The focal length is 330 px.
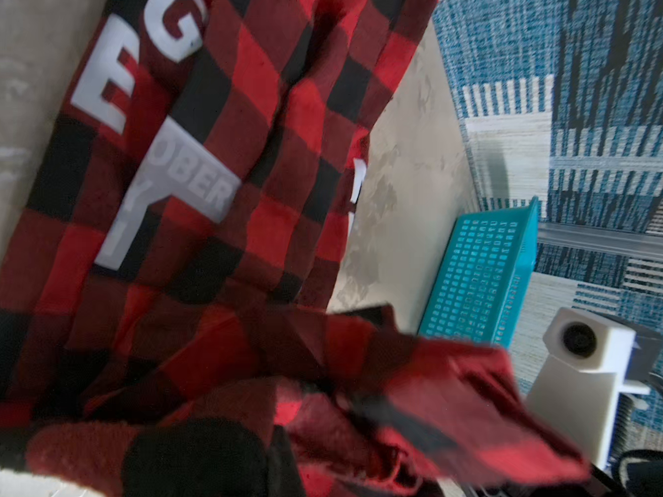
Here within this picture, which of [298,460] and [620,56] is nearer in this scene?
[298,460]

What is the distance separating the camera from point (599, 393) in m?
0.236

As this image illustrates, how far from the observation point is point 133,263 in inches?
5.96

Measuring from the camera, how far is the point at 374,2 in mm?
256

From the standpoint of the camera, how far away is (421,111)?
43.9 cm

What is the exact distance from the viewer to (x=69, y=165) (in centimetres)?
12.2

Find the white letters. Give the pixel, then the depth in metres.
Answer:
(93, 87), 0.123 metres

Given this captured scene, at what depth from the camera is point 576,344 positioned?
0.246 metres

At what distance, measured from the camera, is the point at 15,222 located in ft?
0.384

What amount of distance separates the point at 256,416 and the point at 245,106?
0.502 ft

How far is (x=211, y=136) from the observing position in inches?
6.51

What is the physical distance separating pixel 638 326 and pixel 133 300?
295mm

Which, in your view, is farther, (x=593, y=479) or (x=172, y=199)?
(x=593, y=479)

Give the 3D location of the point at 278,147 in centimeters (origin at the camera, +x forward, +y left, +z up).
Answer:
(20.1, 3.4, 5.8)

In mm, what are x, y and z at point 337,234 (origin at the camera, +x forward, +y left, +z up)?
(283, -3, 11)

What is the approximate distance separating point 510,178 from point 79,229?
749 millimetres

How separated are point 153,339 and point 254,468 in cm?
11.6

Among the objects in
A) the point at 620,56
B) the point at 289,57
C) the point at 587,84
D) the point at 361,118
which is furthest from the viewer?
the point at 587,84
